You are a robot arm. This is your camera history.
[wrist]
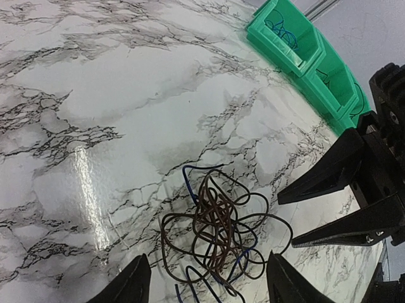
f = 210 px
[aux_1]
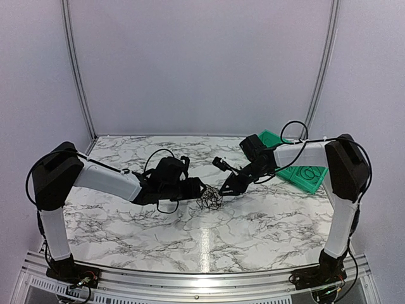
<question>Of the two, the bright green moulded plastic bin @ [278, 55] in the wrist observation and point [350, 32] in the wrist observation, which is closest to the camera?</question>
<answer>the bright green moulded plastic bin @ [278, 55] in the wrist observation</answer>
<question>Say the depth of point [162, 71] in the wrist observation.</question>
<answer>about 20.0 cm</answer>
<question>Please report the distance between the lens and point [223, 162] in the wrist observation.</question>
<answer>about 20.2 cm</answer>
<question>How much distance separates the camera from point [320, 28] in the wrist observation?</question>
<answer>about 52.2 cm</answer>
